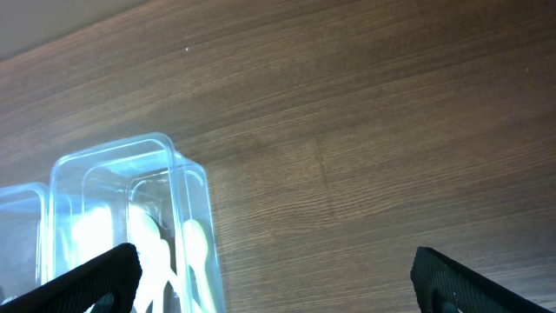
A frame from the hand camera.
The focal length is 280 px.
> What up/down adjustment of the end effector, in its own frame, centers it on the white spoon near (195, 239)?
The gripper should go 15.8 cm down.
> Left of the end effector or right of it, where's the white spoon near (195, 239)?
The white spoon near (195, 239)? left.
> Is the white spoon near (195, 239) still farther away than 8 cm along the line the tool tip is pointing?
Yes
